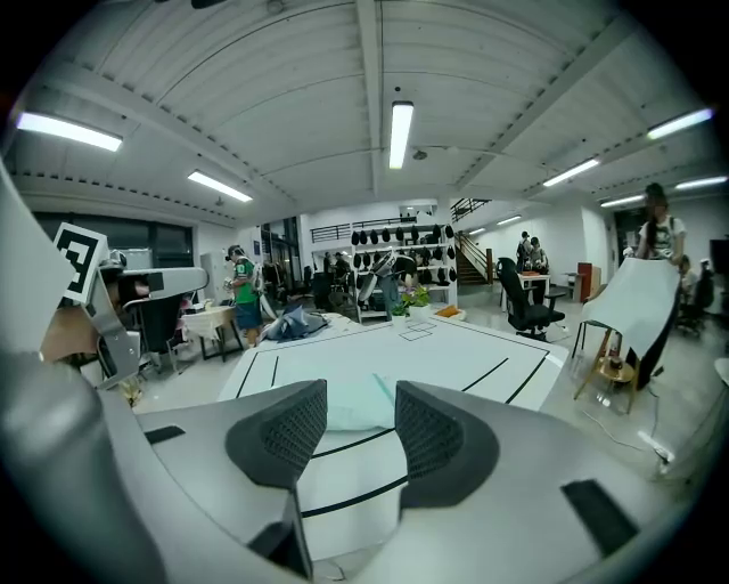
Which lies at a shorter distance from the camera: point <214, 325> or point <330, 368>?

point <330, 368>

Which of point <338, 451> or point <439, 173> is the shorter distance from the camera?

point <338, 451>

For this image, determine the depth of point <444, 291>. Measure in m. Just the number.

3.50

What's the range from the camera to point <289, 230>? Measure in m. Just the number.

4.90

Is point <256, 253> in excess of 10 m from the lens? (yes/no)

No

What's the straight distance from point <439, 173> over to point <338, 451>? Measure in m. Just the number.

4.01

